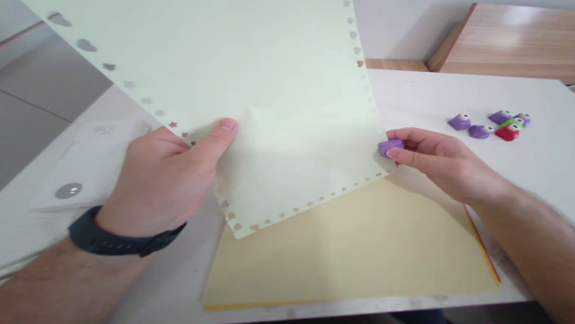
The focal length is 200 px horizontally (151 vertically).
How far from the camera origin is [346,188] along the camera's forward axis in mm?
251

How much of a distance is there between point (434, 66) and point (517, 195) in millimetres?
967

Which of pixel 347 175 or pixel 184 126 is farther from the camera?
pixel 347 175

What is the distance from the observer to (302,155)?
0.748ft

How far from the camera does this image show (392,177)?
0.888 feet

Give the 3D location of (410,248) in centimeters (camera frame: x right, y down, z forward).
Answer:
(14.8, 13.7, 24.0)

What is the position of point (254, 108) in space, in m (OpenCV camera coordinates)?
(-0.032, -0.072, 0.208)

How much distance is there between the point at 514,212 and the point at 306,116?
238 millimetres

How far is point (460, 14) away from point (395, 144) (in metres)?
1.016

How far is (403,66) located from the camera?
0.799 metres

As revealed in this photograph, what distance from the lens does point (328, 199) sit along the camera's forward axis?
0.251 m

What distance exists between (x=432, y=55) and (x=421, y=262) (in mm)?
1087

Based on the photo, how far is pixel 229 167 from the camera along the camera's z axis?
0.231 m

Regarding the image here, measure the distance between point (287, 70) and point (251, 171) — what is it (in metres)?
0.142

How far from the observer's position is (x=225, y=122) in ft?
0.689

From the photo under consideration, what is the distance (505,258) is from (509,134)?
0.249m

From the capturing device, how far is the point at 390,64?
0.800 metres

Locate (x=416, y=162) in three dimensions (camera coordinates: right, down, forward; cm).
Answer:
(13.3, 0.2, 18.6)

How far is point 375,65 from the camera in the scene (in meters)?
0.793
